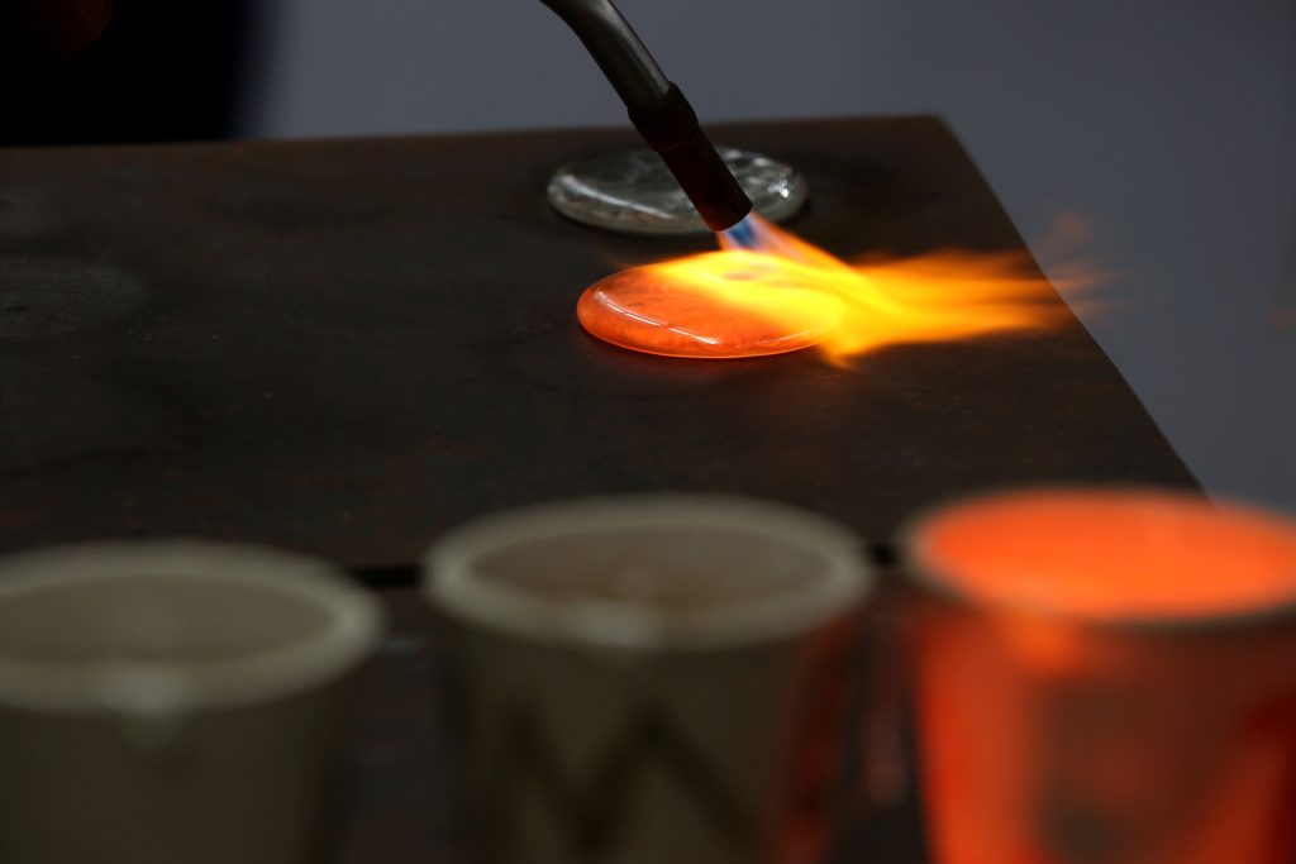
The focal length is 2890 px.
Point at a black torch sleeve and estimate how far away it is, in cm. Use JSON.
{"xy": [692, 160], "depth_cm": 88.7}
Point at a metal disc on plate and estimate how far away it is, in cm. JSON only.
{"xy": [660, 197], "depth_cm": 98.6}
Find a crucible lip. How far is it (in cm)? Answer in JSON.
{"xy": [648, 617], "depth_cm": 55.4}
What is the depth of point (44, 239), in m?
0.956
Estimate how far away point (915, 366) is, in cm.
83.5
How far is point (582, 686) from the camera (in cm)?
55.7
